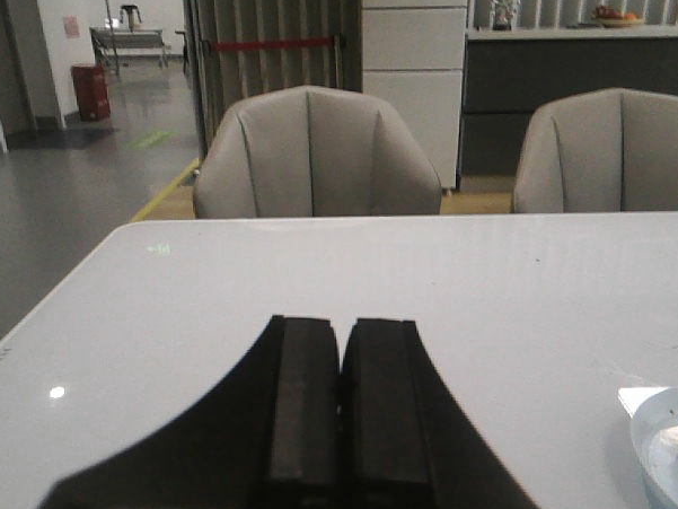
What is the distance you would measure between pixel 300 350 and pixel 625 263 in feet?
2.444

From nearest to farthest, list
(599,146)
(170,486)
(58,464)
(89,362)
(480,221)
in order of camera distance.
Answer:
1. (170,486)
2. (58,464)
3. (89,362)
4. (480,221)
5. (599,146)

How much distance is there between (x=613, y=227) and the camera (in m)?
0.860

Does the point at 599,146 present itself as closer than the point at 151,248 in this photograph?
No

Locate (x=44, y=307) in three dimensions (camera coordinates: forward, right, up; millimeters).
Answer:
(644, -337, -60)

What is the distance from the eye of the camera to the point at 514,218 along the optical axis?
90.3 cm

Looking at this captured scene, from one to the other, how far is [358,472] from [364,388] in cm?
1.8

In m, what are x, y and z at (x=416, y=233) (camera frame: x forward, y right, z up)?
(0.852, 0.120, 0.033)

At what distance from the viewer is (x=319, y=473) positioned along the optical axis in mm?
76

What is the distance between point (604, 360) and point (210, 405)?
536mm

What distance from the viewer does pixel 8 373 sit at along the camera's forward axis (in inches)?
20.95

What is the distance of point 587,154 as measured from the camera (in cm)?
108.2

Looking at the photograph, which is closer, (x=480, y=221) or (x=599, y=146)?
(x=480, y=221)

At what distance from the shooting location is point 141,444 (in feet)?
0.243

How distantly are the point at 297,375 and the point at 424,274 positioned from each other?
631mm

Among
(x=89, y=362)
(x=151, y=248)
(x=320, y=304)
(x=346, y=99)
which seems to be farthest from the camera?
(x=346, y=99)

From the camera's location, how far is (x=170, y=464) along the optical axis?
2.79 inches

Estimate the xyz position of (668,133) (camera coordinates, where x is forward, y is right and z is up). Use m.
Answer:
(1.063, 0.636, 0.233)

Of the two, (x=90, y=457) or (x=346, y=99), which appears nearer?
(x=90, y=457)

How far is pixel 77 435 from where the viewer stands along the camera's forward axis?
0.454m

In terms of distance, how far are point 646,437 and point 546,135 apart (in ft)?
2.431

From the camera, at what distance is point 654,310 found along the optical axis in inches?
24.51

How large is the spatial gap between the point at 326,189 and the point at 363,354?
111.6 centimetres
